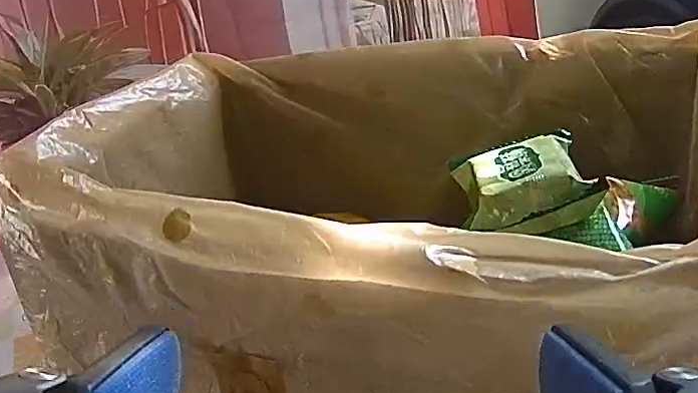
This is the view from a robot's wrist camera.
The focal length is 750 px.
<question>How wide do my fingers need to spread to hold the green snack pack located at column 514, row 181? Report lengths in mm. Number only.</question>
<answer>38</answer>
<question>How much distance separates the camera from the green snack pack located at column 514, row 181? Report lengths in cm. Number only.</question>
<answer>25.4</answer>
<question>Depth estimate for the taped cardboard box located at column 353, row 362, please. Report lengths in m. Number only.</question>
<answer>0.225</answer>
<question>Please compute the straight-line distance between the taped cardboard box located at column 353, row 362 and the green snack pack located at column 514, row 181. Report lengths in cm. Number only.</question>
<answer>8.3</answer>
